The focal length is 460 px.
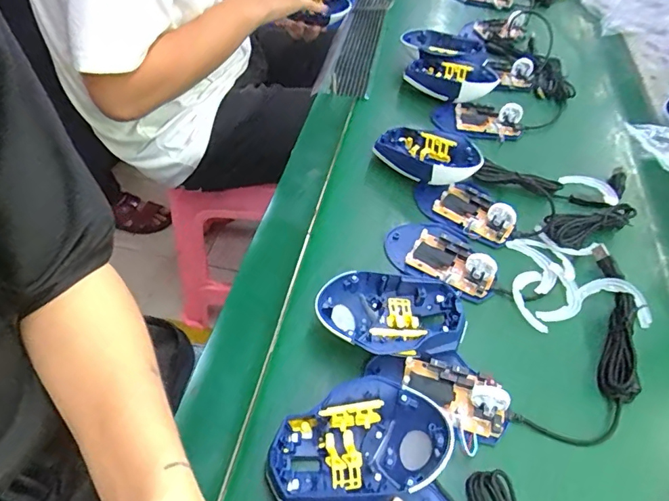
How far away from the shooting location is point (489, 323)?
41.5 cm

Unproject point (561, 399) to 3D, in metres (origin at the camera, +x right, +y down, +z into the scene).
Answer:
(0.195, 0.128, 0.392)

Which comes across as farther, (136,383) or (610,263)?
(610,263)

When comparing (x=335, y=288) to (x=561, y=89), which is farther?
(x=561, y=89)

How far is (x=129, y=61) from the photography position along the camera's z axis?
564 millimetres

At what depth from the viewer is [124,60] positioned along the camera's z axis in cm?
55.8

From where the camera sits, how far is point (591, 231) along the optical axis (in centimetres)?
46.5

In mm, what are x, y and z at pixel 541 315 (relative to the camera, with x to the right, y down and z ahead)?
(184, 58, 406)

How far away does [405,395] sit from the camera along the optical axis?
31.5cm

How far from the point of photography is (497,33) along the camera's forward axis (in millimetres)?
697

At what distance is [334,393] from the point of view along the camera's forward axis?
1.058ft

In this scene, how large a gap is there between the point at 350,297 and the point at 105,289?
0.612 ft

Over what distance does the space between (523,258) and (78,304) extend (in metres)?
0.381

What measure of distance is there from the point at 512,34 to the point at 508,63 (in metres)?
0.091

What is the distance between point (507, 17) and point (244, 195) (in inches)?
21.72

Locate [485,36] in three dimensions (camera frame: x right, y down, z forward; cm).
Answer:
(23.1, -32.7, 69.9)

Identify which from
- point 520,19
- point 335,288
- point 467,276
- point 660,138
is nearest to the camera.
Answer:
point 335,288

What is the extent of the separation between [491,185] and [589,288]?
149 mm

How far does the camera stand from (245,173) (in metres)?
0.804

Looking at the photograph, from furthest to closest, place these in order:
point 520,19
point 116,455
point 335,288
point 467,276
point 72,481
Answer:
1. point 520,19
2. point 467,276
3. point 335,288
4. point 72,481
5. point 116,455

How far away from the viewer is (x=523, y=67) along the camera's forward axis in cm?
61.7

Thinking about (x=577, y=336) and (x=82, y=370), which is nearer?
(x=82, y=370)

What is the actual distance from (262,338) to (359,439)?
0.449 feet
